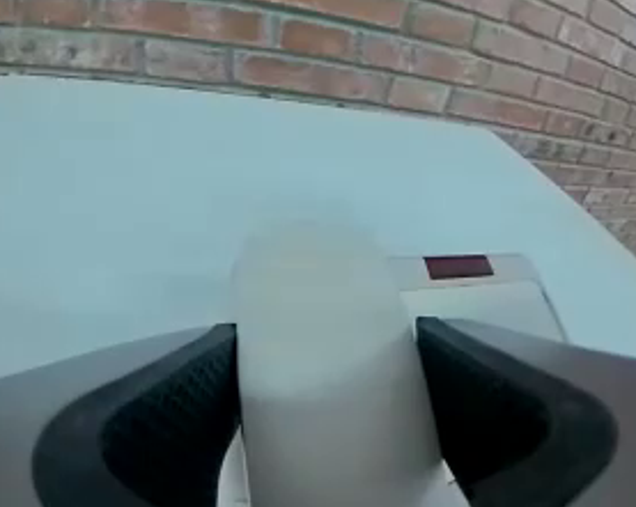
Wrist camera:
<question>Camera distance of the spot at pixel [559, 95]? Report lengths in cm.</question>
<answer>54.2cm</answer>
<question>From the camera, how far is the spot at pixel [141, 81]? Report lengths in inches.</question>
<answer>15.9in</answer>
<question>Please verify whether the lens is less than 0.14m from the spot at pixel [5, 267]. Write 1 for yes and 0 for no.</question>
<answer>0</answer>
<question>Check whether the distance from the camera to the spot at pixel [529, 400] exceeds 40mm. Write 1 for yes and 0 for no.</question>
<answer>1</answer>
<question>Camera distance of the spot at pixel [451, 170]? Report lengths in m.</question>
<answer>0.409m</answer>
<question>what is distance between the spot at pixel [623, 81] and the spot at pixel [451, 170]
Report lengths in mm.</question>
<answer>578mm</answer>
